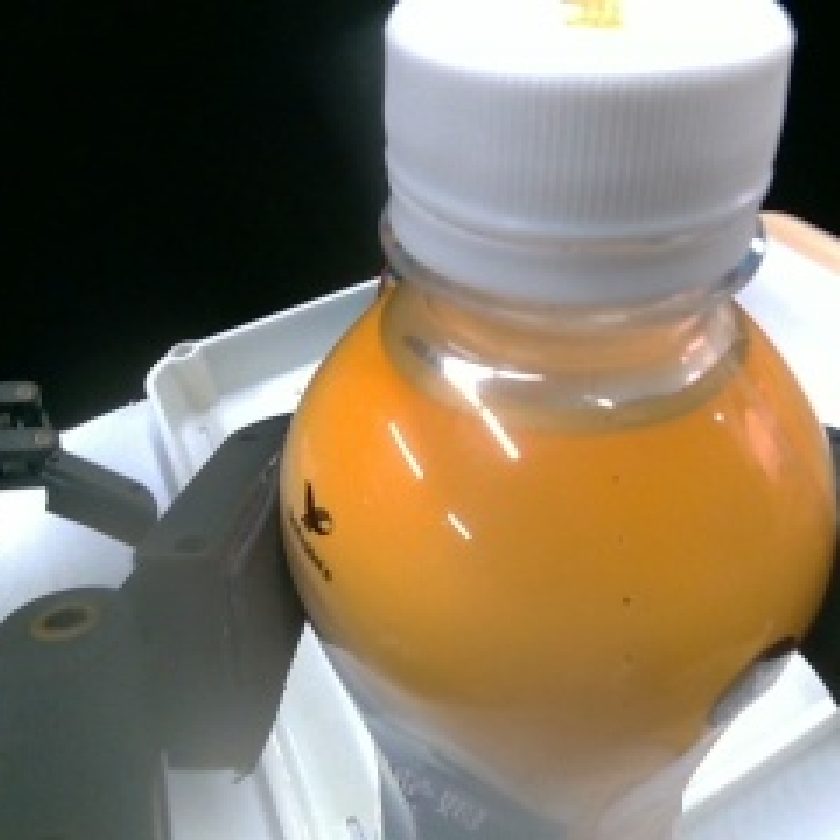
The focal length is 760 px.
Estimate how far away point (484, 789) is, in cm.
8.3
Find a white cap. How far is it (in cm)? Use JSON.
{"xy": [586, 106], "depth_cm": 5.2}
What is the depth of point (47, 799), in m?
0.049
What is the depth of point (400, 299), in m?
0.073
